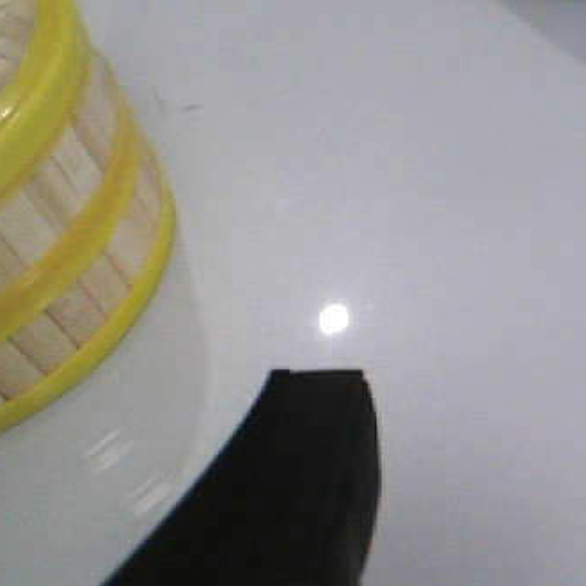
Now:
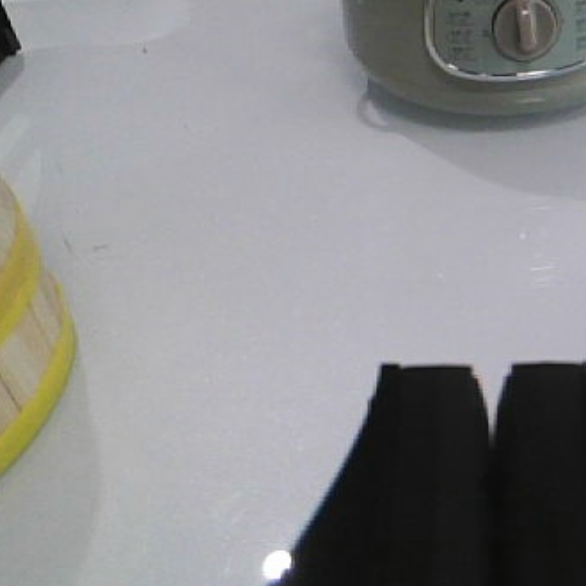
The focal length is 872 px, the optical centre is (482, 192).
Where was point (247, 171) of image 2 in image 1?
[332, 27]
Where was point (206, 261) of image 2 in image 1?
[296, 133]
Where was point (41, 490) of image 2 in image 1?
[155, 363]
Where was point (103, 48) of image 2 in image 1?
out of view
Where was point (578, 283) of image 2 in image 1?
out of view
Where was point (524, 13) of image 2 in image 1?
out of view
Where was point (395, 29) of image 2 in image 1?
out of view
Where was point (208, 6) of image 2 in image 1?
out of view
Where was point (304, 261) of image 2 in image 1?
[392, 142]
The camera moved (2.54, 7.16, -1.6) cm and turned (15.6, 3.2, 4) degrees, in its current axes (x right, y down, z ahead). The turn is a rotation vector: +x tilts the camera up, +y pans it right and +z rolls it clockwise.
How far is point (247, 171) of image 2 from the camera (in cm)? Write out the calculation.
In image 1: (332, 27)
Lens distortion: small
Without the rotation = (332, 27) rotated by (-15.6, -3.2, -4) degrees = (280, 278)
Parallax in y = 278 - 171 = 107 px
Pixels from centre = 278 - 192 = 86 px
Depth = (focal length × move down - pixels from centre × move ahead) / parallax = (872 × 7.16 - 86 × (-1.6)) / 107 = (6243.52 - (-137.6)) / 107 = 6381.12 / 107 = 59.6 cm
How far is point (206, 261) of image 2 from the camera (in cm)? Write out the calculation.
In image 1: (296, 133)
Lens distortion: small
Without the rotation = (296, 133) rotated by (-15.6, -3.2, -4) degrees = (244, 389)
Parallax in y = 389 - 261 = 128 px
Pixels from centre = 389 - 192 = 197 px
Depth = (focal length × move down - pixels from centre × move ahead) / parallax = (872 × 7.16 - 197 × (-1.6)) / 128 = (6243.52 - (-315.2)) / 128 = 6558.72 / 128 = 51.2 cm
